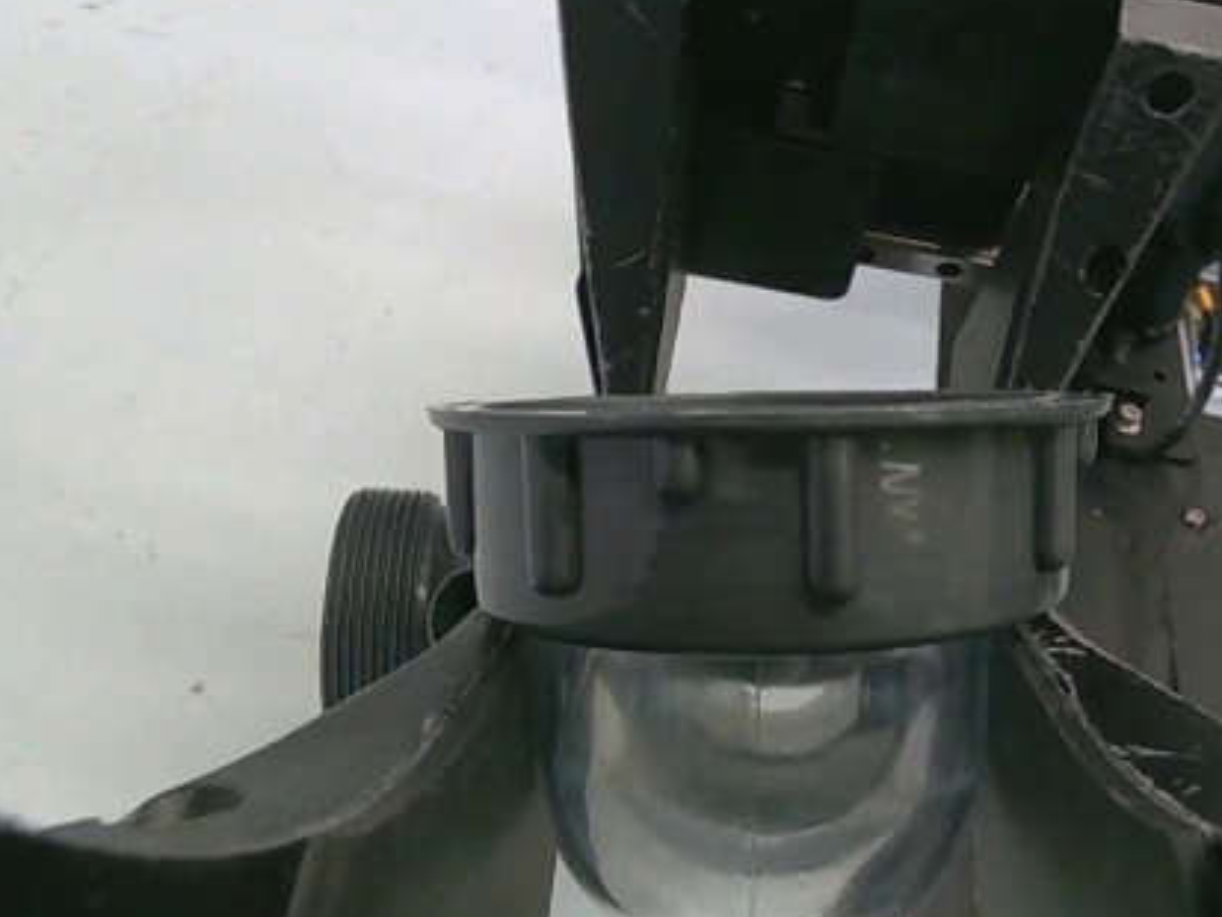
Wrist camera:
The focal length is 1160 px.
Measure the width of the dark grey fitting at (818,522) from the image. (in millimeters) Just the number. 22
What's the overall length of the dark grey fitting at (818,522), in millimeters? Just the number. 62
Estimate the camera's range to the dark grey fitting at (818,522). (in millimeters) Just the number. 96
